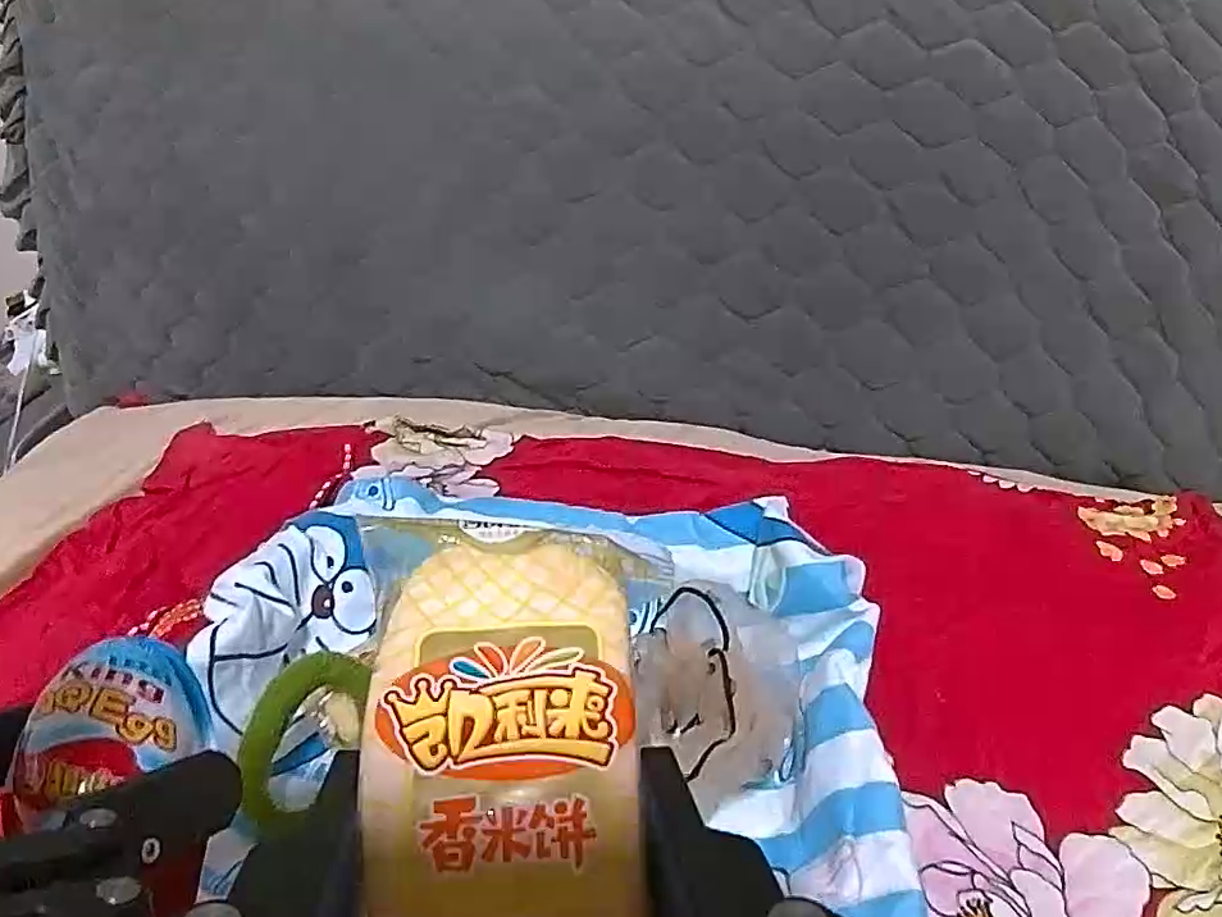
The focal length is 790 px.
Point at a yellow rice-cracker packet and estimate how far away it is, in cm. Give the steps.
Pixel: (497, 757)
Edge pixels: (362, 828), (641, 850)
Span in the image = sqrt((641 - 362)**2 + (850 - 828)**2) = 280 px
True span ~ 3.8 cm
Depth = focal length * true span / span in the image = 790 * 3.8 / 280 = 10.7 cm
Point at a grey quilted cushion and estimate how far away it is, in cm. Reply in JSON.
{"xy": [774, 92], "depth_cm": 45.9}
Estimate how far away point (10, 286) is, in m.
1.103
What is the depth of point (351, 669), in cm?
33.3
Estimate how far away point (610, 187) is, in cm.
53.2
